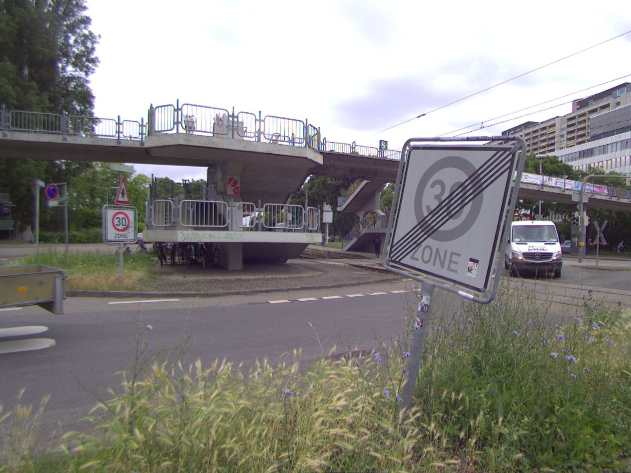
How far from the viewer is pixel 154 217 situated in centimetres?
1460

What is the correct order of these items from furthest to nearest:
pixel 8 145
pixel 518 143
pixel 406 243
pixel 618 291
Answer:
pixel 8 145 > pixel 618 291 > pixel 406 243 > pixel 518 143

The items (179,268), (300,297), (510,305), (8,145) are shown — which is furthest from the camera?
(8,145)

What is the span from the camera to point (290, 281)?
11586 millimetres

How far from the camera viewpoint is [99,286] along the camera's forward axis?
997cm

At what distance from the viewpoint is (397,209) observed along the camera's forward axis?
268cm

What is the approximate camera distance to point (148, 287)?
9.96m

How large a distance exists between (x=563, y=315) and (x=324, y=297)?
5.04 metres

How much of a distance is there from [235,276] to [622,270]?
1619 centimetres

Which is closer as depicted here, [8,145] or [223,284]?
[223,284]

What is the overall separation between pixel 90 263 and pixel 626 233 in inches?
2636

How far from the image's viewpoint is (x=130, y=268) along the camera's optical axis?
1146 cm

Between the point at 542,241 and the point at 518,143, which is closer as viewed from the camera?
the point at 518,143

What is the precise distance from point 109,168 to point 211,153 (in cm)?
7980

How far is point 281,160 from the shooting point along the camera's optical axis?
1477cm

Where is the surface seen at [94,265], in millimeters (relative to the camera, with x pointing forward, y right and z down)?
(11889, -6476, 814)

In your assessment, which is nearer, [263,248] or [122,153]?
[263,248]

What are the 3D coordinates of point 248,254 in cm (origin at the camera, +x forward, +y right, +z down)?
(1666, -283, 73)

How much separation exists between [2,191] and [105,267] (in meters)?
46.1

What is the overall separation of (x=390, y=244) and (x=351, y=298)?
21.2ft

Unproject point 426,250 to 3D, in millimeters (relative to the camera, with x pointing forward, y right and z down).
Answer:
(2463, 716, 86)

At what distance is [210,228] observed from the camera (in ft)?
40.9

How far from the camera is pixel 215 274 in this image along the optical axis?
12.8 meters
